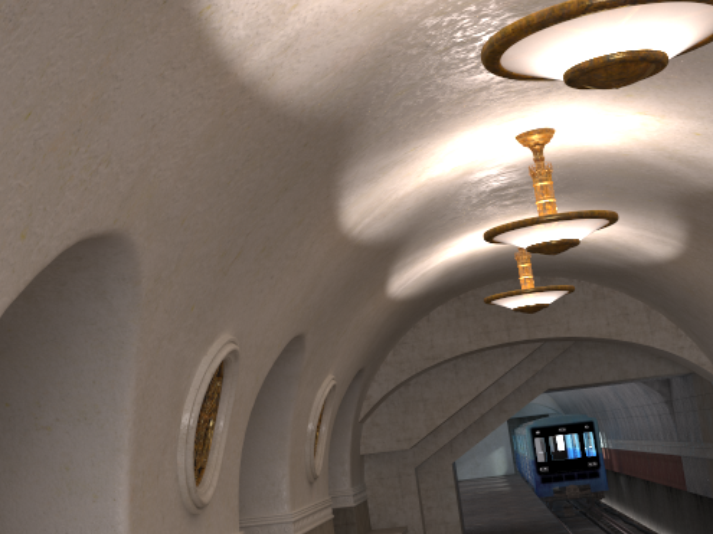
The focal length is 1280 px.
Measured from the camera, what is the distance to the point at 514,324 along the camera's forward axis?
19.4 meters

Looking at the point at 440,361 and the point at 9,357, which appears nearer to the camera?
the point at 9,357

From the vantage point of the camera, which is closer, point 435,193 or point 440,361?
point 435,193

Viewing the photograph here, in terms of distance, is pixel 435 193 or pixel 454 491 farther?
pixel 454 491

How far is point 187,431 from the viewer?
810cm

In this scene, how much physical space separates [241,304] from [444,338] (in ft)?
36.1

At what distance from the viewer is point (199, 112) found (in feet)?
18.7

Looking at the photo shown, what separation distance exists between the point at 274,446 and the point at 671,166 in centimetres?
473

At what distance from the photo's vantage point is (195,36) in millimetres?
5029

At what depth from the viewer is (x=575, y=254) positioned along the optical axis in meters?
16.9

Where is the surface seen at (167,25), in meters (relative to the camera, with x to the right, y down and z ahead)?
(-0.71, -0.91, 4.76)

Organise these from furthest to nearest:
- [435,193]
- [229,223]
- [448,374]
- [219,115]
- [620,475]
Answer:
[620,475], [448,374], [435,193], [229,223], [219,115]

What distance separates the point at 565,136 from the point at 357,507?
33.6ft

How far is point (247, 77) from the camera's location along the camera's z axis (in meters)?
5.83

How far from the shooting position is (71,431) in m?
6.95

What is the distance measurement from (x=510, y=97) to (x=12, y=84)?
530 cm

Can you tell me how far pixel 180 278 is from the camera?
6999mm

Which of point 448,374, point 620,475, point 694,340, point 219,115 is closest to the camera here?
point 219,115

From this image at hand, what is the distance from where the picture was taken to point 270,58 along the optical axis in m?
5.87

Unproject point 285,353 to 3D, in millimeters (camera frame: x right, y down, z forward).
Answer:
(-677, 825, 12219)

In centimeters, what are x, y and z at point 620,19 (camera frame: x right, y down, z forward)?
(96, -91, 484)

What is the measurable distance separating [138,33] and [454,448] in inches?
697

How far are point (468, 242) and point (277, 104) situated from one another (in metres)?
8.48
